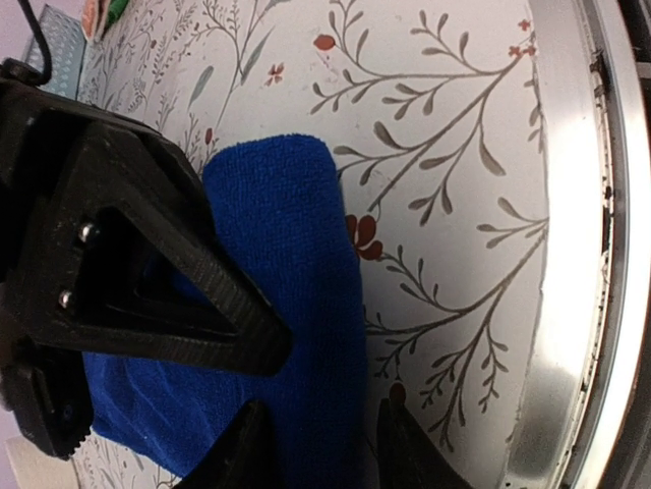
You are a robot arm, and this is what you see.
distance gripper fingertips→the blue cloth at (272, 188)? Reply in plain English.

Roughly 6.6 centimeters.

